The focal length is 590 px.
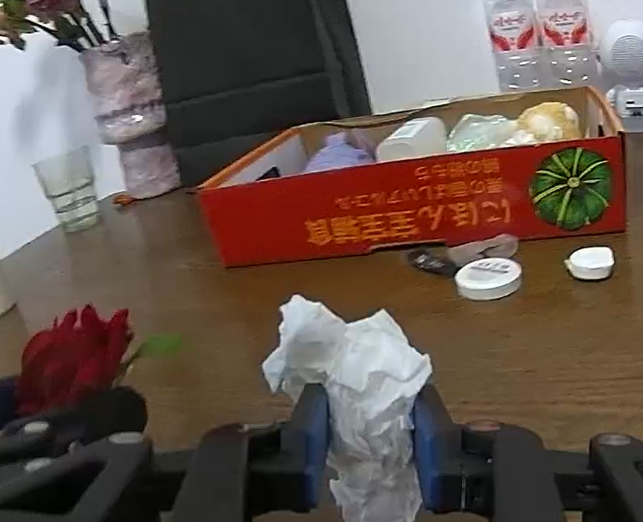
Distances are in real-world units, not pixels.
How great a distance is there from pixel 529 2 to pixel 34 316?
62.5cm

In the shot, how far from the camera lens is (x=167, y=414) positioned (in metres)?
0.309

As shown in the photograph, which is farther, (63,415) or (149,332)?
(149,332)

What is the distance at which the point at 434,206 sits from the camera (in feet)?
1.342

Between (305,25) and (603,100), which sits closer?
(603,100)

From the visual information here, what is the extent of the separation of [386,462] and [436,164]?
297 mm

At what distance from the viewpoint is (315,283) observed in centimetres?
42.3

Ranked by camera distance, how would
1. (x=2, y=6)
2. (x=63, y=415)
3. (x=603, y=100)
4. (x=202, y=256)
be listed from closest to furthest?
(x=63, y=415) < (x=603, y=100) < (x=202, y=256) < (x=2, y=6)

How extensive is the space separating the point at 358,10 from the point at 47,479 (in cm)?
75.7

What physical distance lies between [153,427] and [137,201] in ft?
1.951

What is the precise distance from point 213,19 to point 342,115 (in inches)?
8.17

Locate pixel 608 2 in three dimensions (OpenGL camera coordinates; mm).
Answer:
(342, 316, -617)

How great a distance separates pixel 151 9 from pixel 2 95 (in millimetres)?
507

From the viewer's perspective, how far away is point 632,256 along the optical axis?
1.127ft

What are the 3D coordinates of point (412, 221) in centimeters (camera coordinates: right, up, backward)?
(6.4, 2.8, -41.9)

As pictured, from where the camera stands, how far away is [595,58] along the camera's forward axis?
0.614 m

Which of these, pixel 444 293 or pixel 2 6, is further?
pixel 2 6

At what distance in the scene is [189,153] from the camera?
78.7 cm

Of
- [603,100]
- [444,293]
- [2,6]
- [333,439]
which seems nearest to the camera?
[333,439]

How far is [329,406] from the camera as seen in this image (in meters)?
0.127

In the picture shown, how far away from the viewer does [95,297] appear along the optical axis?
51.1 cm

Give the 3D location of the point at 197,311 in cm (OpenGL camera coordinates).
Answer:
(-9.0, -3.6, -42.7)

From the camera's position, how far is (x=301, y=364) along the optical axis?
0.137 m
